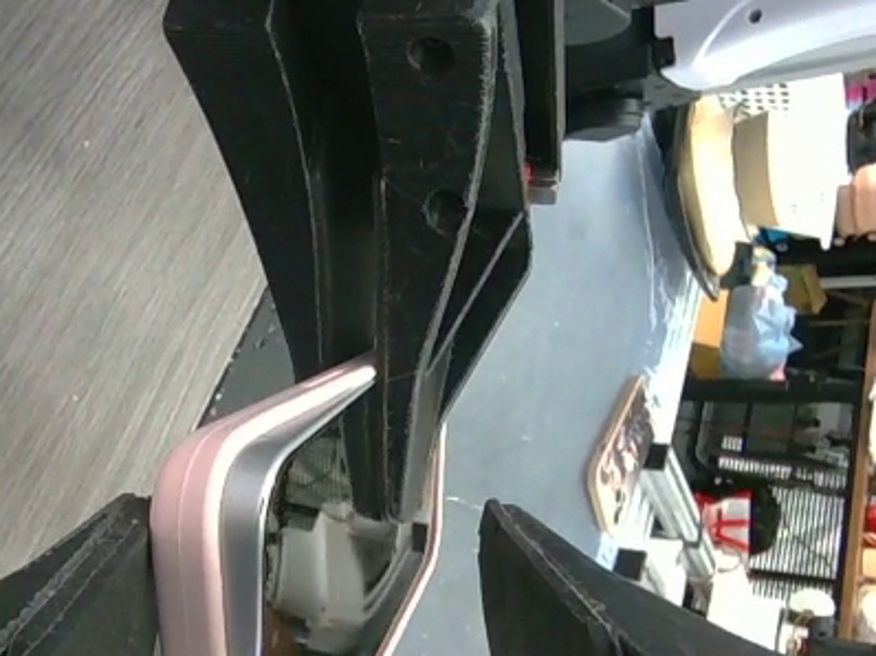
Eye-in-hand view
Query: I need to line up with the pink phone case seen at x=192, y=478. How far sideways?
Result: left: 1.8cm
